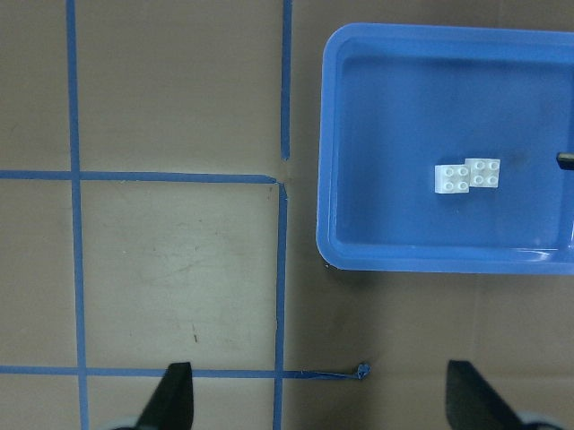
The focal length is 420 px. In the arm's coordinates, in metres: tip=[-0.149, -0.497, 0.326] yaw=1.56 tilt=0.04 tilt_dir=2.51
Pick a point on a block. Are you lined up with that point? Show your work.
Block: at (451, 176)
Spot straight below the gripper: (295, 243)
Offset right in the picture ≈ 0.175 m
Offset up in the picture ≈ 0.075 m
Picture right, in the arm's axes = (cos(yaw), sin(yaw)) = (cos(1.56), sin(1.56)) = (0.011, 1.000)
Picture up, in the arm's axes = (-sin(yaw), cos(yaw)) = (-1.000, 0.011)
Move = offset right · picture right + offset up · picture up = 0.175 · (0.011, 1.000) + 0.075 · (-1.000, 0.011) = (-0.073, 0.176) m
Target = tip + move = (-0.149, -0.497) + (-0.073, 0.176) = (-0.222, -0.321) m
Length of the move = √((-0.073)² + 0.176²) = 0.191 m
Lined up (within 0.02 m)? 0.191 ≥ 0.02, so no
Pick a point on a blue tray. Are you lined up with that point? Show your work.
Blue tray: at (419, 98)
Spot straight below the gripper: (295, 243)
Offset right in the picture ≈ 0.145 m
Offset up in the picture ≈ 0.165 m
Picture right, in the arm's axes = (cos(yaw), sin(yaw)) = (cos(1.56), sin(1.56)) = (0.011, 1.000)
Picture up, in the arm's axes = (-sin(yaw), cos(yaw)) = (-1.000, 0.011)
Move = offset right · picture right + offset up · picture up = 0.145 · (0.011, 1.000) + 0.165 · (-1.000, 0.011) = (-0.163, 0.147) m
Target = tip + move = (-0.149, -0.497) + (-0.163, 0.147) = (-0.312, -0.350) m
Length of the move = √((-0.163)² + 0.147²) = 0.219 m
Lined up (within 0.02 m)? 0.219 ≥ 0.02, so no
